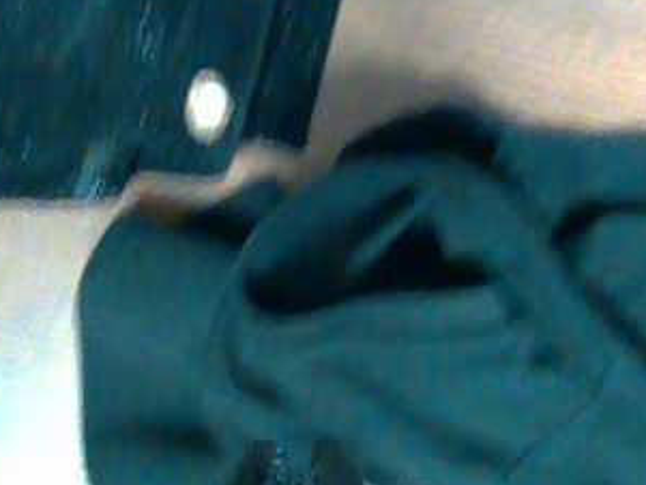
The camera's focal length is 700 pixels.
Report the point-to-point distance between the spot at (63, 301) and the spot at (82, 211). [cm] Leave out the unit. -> 4.4
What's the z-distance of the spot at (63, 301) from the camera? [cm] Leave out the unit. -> 32.5
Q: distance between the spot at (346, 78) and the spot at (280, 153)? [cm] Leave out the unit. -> 5.1
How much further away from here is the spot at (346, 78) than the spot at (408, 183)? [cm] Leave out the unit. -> 7.1
